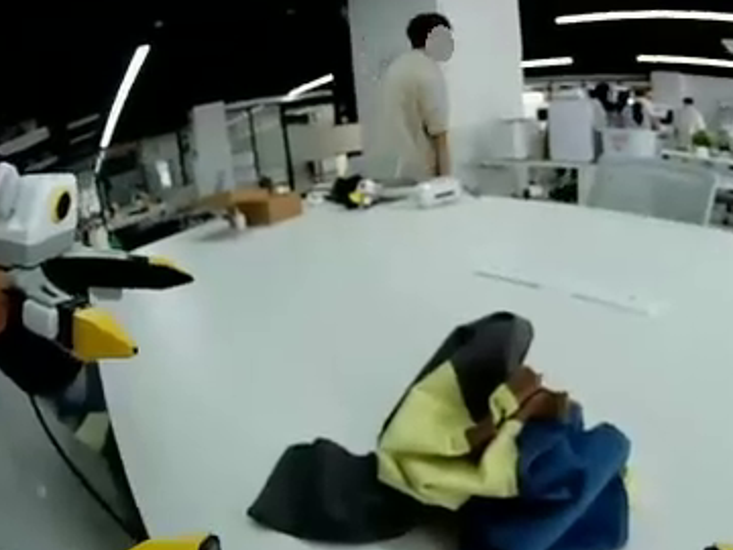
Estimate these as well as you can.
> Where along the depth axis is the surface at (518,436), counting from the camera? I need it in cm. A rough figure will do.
24 cm.
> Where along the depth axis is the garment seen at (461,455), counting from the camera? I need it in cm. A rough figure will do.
23 cm.
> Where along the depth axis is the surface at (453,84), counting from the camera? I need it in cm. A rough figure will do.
320 cm.
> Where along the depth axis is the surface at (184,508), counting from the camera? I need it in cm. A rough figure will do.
30 cm.
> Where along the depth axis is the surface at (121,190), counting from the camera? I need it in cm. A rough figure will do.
506 cm.
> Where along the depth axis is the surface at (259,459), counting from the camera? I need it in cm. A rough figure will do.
34 cm.
